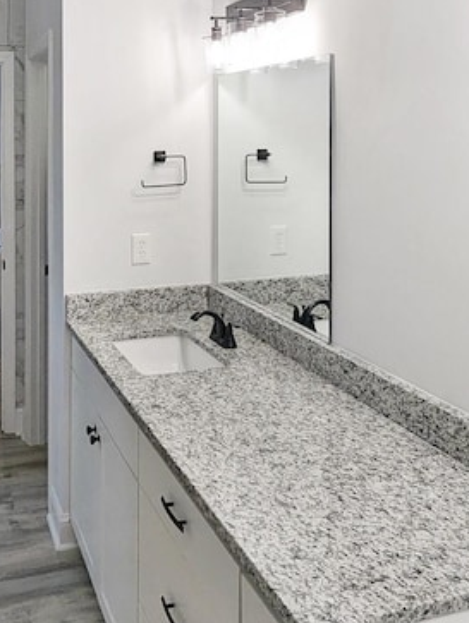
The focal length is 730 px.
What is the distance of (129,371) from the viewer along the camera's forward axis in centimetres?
219

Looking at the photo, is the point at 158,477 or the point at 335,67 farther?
the point at 335,67

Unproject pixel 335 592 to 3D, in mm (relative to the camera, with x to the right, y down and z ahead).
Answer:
(147, 427, 1186)

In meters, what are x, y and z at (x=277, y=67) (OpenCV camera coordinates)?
(0.14, -0.82, 2.42)

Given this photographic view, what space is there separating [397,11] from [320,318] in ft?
2.94

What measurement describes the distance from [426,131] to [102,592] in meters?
1.74

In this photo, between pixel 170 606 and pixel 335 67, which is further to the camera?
pixel 335 67

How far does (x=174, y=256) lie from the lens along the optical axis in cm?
291

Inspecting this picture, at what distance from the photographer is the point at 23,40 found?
3514 mm

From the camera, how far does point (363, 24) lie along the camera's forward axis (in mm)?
1986

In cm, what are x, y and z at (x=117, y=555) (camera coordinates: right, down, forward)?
(-36, 72, 219)

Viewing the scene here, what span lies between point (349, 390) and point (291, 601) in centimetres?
100

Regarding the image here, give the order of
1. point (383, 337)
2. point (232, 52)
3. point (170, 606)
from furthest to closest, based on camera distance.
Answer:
point (232, 52), point (383, 337), point (170, 606)

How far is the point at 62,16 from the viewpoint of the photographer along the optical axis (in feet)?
8.42

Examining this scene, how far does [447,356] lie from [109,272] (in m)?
1.42

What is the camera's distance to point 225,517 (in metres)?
1.38

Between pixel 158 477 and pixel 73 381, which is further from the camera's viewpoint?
pixel 73 381

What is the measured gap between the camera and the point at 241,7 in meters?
2.50

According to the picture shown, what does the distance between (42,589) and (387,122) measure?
2.01 m

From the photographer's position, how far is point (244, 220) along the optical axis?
8.84 ft

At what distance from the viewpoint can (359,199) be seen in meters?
2.07

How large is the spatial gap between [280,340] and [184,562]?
996 millimetres

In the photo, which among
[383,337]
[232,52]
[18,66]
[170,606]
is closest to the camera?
[170,606]
